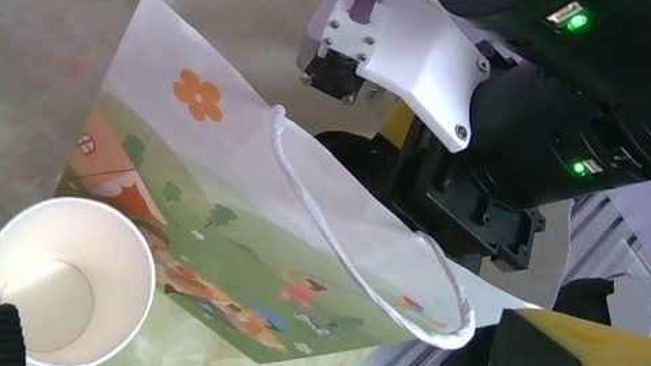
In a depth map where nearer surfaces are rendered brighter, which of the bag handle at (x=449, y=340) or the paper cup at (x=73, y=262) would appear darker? the paper cup
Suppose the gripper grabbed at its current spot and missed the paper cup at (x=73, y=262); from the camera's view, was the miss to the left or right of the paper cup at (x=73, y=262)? right
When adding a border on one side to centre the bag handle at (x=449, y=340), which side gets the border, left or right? right
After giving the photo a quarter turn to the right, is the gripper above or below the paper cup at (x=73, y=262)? below
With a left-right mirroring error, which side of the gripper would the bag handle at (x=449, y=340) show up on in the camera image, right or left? left
